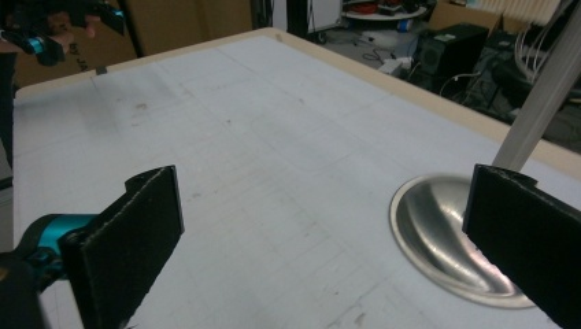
Q1. The spot at 514,311 closer than 4.9 inches to the lens? (Y/N)
A1. N

Q2. Need to know the nearer one: the spot at 245,224 or the spot at 226,274.
A2. the spot at 226,274

Q3. How far are the spot at 243,89 and the spot at 245,224 from each other? Roughly is fine.
A3. approximately 11 inches

Q4. How much further from the camera does the spot at 243,89 appear to be than the spot at 452,156? Roughly is fine.
A4. approximately 6 inches

